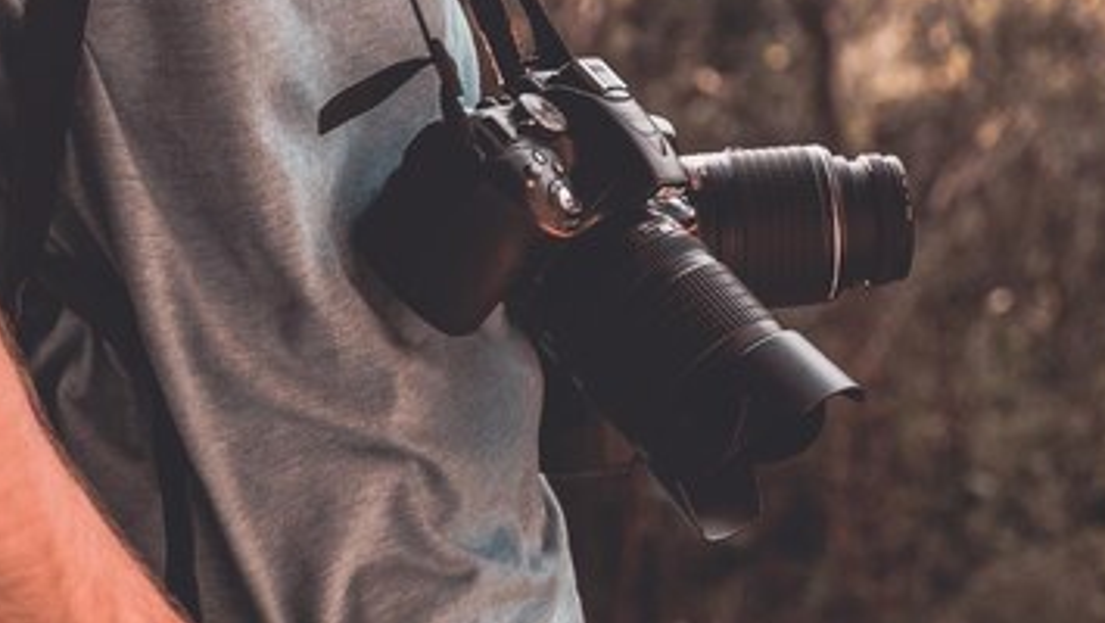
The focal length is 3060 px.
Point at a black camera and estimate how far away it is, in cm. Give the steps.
Pixel: (645, 266)
Endpoints: (403, 166), (857, 390)
Apparent size = √((857 - 403)² + (390 - 166)²) = 506 px
Physical size ≈ 18.5 cm
Distance = focal length × physical size / apparent size = 3060 × 18.5 / 506 = 111.9 cm
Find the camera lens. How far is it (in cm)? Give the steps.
Pixel: (683, 362)
Endpoints: (571, 247), (779, 459)
Apparent size = √((779 - 571)² + (459 - 247)²) = 297 px
Physical size ≈ 10.8 cm
Distance = focal length × physical size / apparent size = 3060 × 10.8 / 297 = 111.3 cm
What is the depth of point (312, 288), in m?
1.07
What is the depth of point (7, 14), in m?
1.04
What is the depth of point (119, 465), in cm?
110.5
